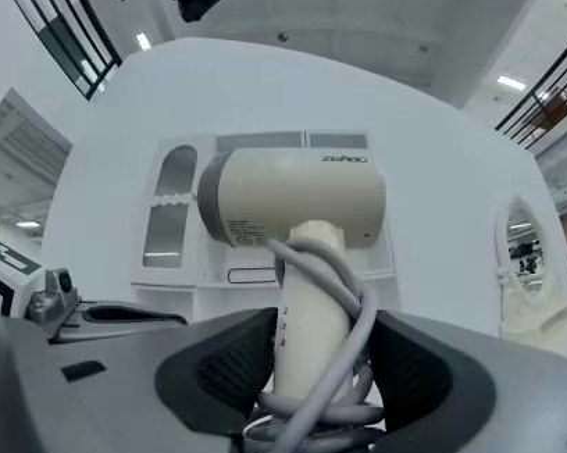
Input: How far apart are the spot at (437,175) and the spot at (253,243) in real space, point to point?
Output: 123.7 centimeters
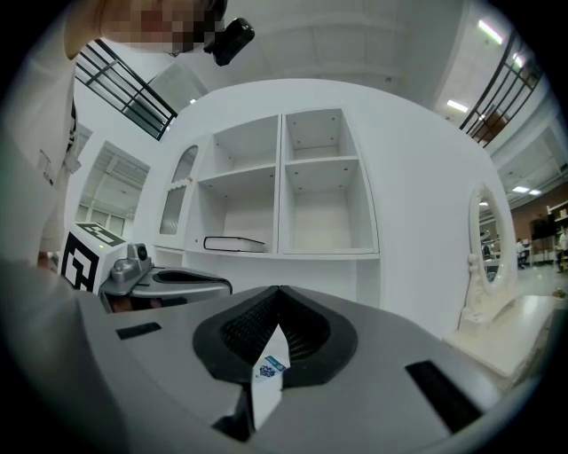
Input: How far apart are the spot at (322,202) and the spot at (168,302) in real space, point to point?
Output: 63.2 centimeters
